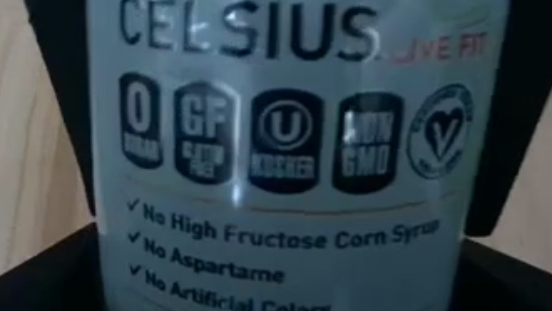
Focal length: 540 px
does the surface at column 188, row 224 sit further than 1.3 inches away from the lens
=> Yes.
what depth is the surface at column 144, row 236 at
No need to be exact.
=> 3 inches.
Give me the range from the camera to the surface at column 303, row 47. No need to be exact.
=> 2 inches.
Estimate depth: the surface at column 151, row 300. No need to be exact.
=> 3 inches.
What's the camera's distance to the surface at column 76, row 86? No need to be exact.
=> 3 inches.
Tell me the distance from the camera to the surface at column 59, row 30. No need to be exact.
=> 3 inches.
